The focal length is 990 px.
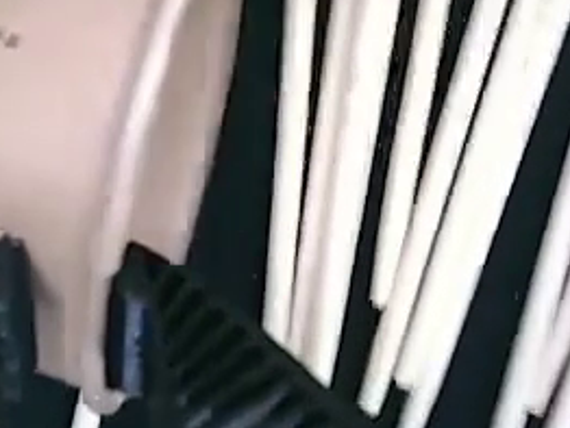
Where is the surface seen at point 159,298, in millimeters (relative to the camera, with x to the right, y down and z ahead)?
(-15, 11, 122)

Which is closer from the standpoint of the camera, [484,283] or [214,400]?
[214,400]

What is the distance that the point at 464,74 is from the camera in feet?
0.675

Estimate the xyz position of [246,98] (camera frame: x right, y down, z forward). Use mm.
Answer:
(-7, -23, 196)

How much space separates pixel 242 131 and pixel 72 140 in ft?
0.251

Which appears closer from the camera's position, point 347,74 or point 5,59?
point 5,59

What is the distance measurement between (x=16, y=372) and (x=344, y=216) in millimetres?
103

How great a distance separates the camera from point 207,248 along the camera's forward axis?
205 millimetres

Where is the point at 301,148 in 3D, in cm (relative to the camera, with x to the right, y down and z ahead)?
(0.3, -1.3, 20.2)

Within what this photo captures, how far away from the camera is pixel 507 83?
0.686 feet

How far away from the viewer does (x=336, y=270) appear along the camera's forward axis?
214 millimetres

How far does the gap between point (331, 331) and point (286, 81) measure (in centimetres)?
5.7

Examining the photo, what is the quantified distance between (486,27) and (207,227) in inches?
2.67

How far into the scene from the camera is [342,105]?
0.200 metres

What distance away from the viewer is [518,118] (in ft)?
0.702

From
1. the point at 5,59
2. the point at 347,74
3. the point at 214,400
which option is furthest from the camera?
the point at 347,74

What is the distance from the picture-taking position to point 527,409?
0.243m

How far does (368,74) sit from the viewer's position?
0.651 ft

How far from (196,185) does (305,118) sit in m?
0.026

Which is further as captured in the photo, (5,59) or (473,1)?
(473,1)

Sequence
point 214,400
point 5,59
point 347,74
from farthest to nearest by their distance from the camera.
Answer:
point 347,74 → point 5,59 → point 214,400

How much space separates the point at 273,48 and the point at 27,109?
7.6 cm

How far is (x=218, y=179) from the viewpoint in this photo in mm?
200
